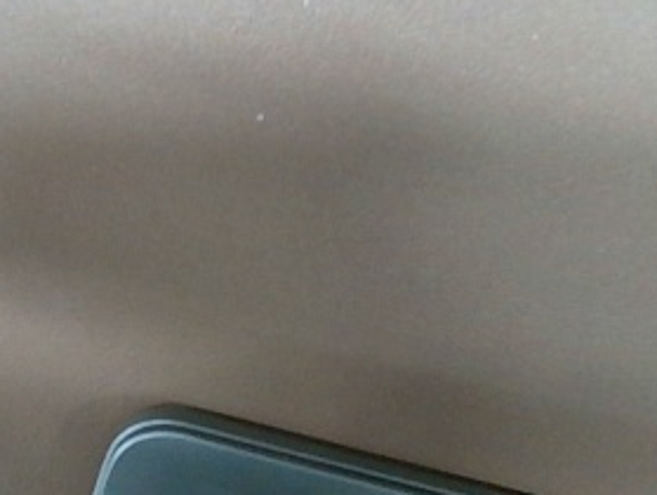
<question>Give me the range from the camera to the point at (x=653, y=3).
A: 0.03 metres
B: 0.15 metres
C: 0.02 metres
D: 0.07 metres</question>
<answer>B</answer>
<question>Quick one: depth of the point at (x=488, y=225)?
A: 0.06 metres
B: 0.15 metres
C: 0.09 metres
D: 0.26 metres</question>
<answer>B</answer>
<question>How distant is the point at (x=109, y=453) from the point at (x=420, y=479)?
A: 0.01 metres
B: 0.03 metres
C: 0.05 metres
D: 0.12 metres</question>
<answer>C</answer>
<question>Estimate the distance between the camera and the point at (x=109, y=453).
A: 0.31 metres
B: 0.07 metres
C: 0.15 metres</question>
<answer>C</answer>
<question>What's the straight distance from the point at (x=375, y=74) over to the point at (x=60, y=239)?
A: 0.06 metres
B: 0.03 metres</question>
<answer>A</answer>
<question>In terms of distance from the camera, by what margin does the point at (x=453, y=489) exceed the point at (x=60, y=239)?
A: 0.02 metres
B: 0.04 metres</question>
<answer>A</answer>
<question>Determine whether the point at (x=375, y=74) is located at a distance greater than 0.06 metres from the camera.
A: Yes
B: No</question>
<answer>A</answer>
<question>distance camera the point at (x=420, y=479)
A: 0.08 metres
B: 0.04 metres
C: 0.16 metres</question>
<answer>C</answer>
